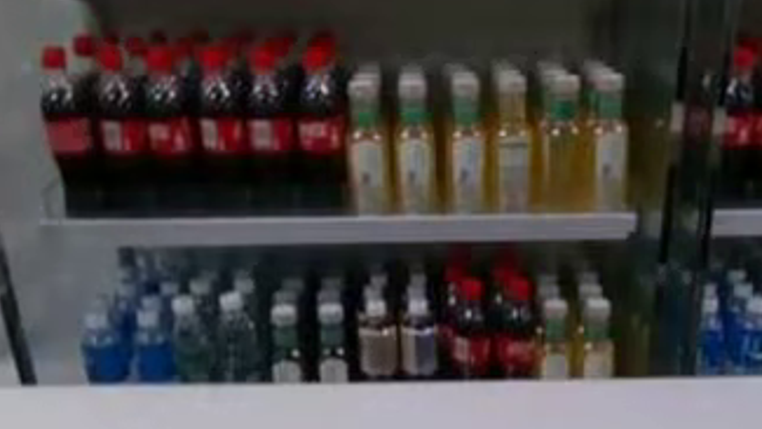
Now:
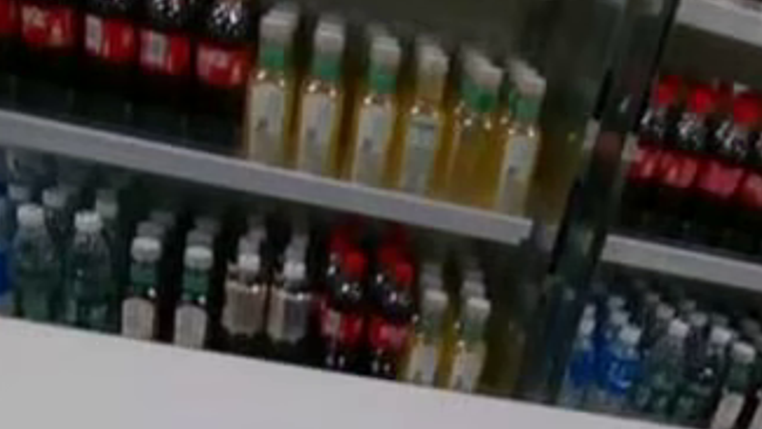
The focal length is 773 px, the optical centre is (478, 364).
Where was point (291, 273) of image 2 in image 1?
[416, 310]
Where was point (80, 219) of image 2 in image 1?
[224, 299]
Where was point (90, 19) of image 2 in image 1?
[204, 123]
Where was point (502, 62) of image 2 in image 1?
[578, 67]
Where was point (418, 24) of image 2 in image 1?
[493, 52]
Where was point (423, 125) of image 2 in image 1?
[512, 145]
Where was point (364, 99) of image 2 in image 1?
[454, 134]
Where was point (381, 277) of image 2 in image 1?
[499, 297]
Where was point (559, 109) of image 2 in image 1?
[641, 98]
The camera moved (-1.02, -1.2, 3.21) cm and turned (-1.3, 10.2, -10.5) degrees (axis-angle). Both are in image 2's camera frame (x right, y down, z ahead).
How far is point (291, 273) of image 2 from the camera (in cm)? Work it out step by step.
In image 1: (416, 310)
Lens distortion: small
With the camera's turn undone = (416, 310) rotated by (1.3, -10.2, 10.5) degrees = (288, 267)
Disparity in y = 267 - 273 = -6 px, too small to triangulate
Depth by eye: about 116.2 cm
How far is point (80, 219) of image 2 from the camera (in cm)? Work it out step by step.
In image 1: (224, 299)
Lens distortion: small
With the camera's turn undone = (224, 299) rotated by (1.3, -10.2, 10.5) degrees = (80, 213)
Disparity in y = 213 - 219 = -6 px, too small to triangulate
Depth by eye: about 107.9 cm
